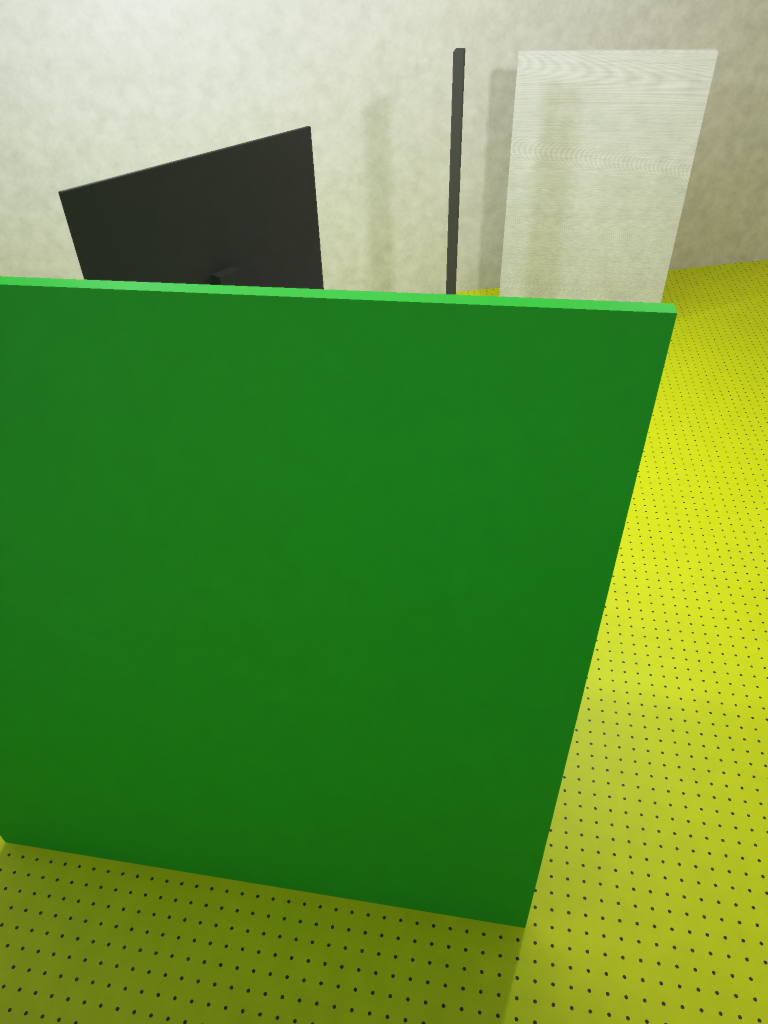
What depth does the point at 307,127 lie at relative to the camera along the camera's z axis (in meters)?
1.417

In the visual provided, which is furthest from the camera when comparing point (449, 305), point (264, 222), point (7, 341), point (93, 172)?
point (93, 172)

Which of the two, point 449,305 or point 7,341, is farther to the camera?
point 7,341

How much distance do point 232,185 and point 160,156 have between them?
2236 millimetres

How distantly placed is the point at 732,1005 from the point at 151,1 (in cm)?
368.6

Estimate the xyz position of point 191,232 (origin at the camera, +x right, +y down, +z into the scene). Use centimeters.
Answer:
(-35.2, -51.1, 130.3)

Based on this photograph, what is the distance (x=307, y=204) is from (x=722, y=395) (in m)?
2.161

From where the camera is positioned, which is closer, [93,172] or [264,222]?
[264,222]

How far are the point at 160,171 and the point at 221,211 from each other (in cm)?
14.7

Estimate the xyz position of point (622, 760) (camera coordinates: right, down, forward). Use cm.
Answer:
(56.5, 58.9, 168.9)

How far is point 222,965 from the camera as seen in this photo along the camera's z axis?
1.374m

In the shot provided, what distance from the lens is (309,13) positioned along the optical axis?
9.791 ft

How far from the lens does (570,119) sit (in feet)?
9.890

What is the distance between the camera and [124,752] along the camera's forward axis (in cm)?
123.1

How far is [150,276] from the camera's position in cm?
127.3

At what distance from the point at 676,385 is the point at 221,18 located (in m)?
2.434

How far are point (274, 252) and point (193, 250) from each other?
206mm

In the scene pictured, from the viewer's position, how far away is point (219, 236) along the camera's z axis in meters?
1.354

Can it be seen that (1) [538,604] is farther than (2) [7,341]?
Yes

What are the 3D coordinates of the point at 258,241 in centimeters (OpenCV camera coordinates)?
(-25.2, -54.3, 143.2)

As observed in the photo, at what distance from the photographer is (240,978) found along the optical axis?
1.356m

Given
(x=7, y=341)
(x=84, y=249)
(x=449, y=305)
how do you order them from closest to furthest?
(x=449, y=305)
(x=7, y=341)
(x=84, y=249)

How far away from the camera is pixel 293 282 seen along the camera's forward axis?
5.087 feet
